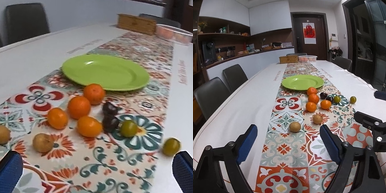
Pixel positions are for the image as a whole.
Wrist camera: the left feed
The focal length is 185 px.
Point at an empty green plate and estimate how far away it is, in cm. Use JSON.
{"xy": [105, 72], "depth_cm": 47.5}
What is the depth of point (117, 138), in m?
0.276
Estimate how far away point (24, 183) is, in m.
0.189
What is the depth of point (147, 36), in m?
1.054
